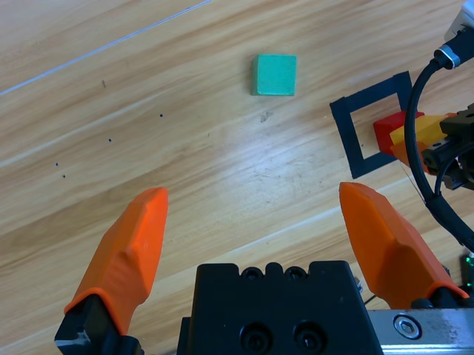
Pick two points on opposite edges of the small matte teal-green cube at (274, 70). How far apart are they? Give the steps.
True span ≈ 4.0 cm
Edges: (274, 54), (274, 95)
Apparent span = 95 - 54 = 41 px
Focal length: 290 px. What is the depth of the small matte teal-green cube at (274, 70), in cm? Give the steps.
Depth = focal length · true span / apparent span = 290 · 4.0 / 41 = 28.3 cm
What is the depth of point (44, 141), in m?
0.33
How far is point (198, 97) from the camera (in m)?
0.34
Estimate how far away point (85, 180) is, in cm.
34.8
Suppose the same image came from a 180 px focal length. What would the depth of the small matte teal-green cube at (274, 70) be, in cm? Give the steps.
Depth = focal length · true span / apparent span = 180 · 4.0 / 41 = 17.6 cm
